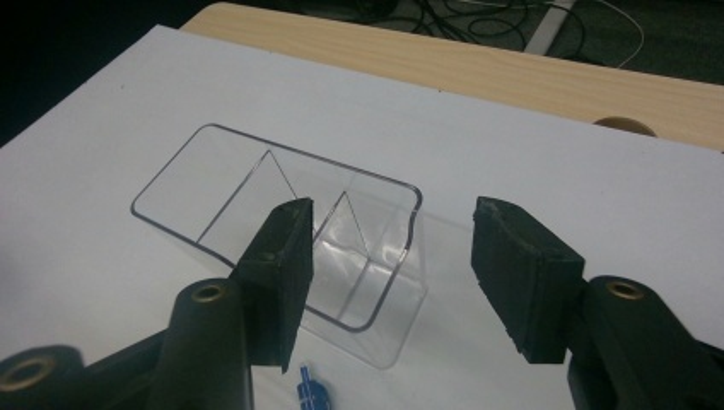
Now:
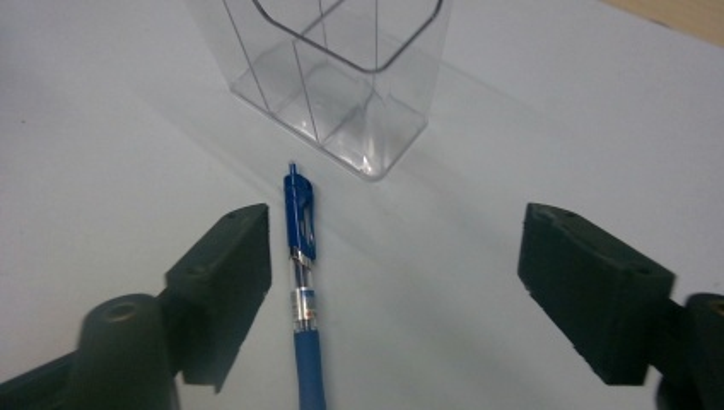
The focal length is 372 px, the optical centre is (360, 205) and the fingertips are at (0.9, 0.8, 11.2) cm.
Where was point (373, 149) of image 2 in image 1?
[380, 336]
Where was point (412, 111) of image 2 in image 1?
[409, 279]
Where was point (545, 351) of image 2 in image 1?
out of view
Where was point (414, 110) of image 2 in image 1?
[410, 276]
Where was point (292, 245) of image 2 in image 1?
out of view
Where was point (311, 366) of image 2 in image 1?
out of view
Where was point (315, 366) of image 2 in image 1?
out of view
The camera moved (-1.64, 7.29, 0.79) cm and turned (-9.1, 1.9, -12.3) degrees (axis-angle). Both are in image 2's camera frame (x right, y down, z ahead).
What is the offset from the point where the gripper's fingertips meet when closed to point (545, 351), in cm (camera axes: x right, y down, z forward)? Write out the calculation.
Same point in image 1: out of view, so can't triangulate
Depth by eye ≈ 17.3 cm
Right of the camera = (x - centre x) × depth / focal length = (545 - 360) × 17.3 / 372 = 8.6 cm
Down from the camera = (y - centre y) × depth / focal length = (351 - 205) × 17.3 / 372 = 6.8 cm
From the fingertips = (right, down, depth) - fingertips = (8.6, 6.8, 17.3) - (0.9, 0.8, 11.2) = (7.7, 6.0, 6.1) cm
Between the fingers? no
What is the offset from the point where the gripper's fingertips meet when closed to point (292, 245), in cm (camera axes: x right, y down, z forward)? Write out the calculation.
Same point in image 1: out of view, so can't triangulate
Depth by eye ≈ 19.3 cm
Right of the camera = (x - centre x) × depth / focal length = (292 - 360) × 19.3 / 372 = -3.5 cm
Down from the camera = (y - centre y) × depth / focal length = (245 - 205) × 19.3 / 372 = 2.1 cm
From the fingertips = (right, down, depth) - fingertips = (-3.5, 2.1, 19.3) - (0.9, 0.8, 11.2) = (-4.4, 1.3, 8.1) cm
Between the fingers? no
